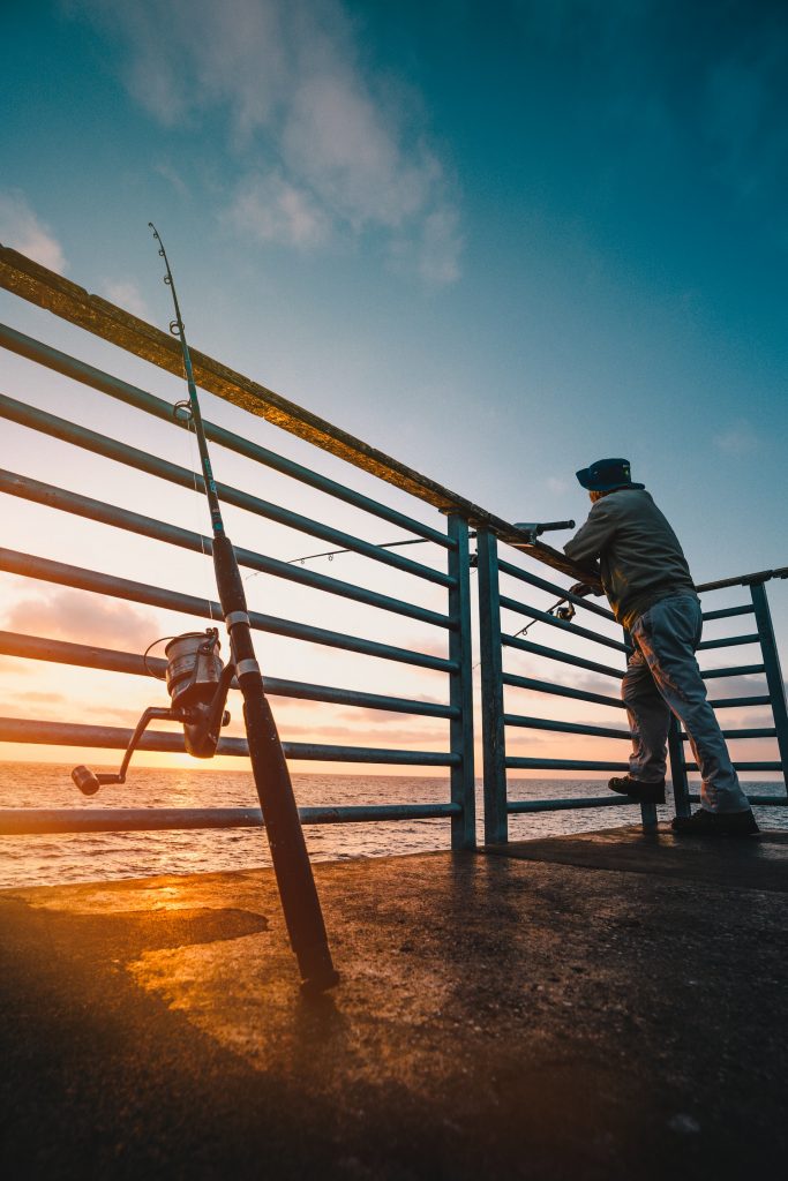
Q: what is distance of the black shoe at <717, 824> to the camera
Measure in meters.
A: 2.54m or so.
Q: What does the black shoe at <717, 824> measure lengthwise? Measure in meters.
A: My estimate is 0.32m.
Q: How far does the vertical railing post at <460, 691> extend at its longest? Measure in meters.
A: 1.12m or so.
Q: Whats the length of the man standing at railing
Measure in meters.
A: I'd put the man standing at railing at 1.57m.
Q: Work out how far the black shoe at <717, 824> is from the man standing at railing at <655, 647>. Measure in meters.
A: 0.67m or so.
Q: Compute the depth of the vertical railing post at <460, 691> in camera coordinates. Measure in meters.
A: It's about 2.35m away.
